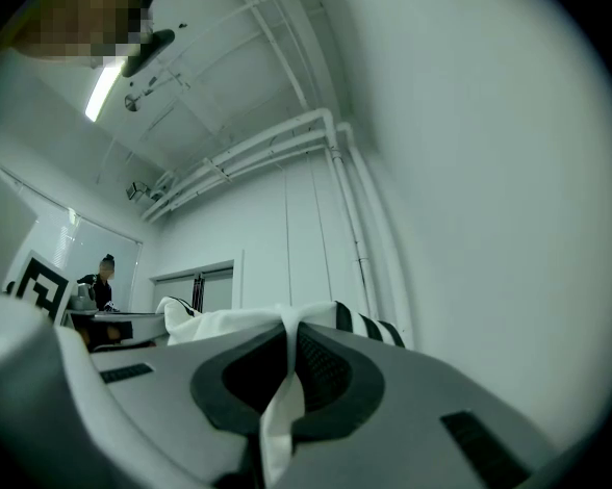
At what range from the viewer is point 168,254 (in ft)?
6.328

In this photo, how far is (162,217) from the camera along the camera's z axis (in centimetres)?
235.5

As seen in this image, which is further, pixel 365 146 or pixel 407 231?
pixel 365 146

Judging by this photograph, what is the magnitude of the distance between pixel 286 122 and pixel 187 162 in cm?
195.3

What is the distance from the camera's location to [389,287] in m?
0.950

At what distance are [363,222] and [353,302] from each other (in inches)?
23.30

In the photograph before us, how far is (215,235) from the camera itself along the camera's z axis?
164.5 centimetres

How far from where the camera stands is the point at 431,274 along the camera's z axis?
2.865 ft

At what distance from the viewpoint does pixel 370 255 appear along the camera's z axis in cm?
106.1

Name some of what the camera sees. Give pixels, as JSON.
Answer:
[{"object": "person", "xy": [103, 280]}]

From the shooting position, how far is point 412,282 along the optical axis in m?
0.907

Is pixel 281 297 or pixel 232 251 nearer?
pixel 281 297

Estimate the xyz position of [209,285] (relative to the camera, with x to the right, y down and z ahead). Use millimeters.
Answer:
(-1142, 490, 1650)

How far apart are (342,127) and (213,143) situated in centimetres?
187.2

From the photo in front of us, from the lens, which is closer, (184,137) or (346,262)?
(346,262)

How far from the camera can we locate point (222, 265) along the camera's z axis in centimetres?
155.8

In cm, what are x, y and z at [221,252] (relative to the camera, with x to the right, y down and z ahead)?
(-89.4, 8.1, 152.7)

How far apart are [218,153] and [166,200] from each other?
1.033m
